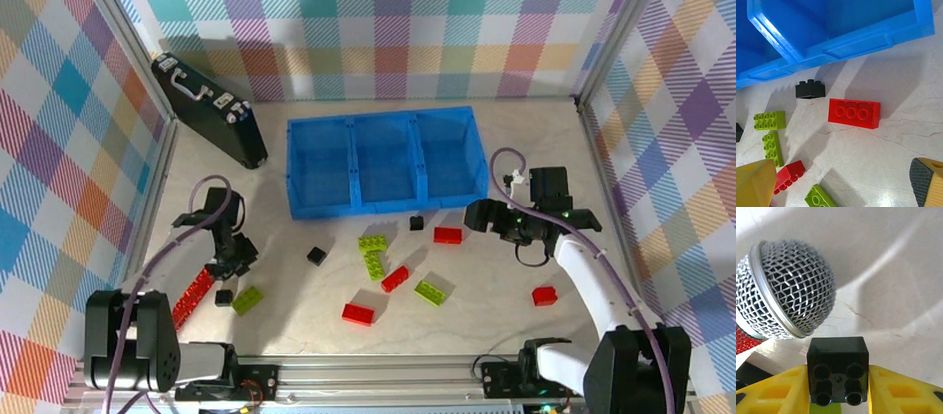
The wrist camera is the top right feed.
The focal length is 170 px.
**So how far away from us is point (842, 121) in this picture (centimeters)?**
21.6cm, roughly.

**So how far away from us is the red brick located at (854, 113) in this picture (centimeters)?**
Looks like 20.9cm.

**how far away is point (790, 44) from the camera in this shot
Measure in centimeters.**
Roughly 19.3cm from the viewpoint.

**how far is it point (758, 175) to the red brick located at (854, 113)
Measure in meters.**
0.146m

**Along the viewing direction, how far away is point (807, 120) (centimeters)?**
Point (807, 120) sits about 27.5cm away.

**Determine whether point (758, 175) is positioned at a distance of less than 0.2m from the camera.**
Yes

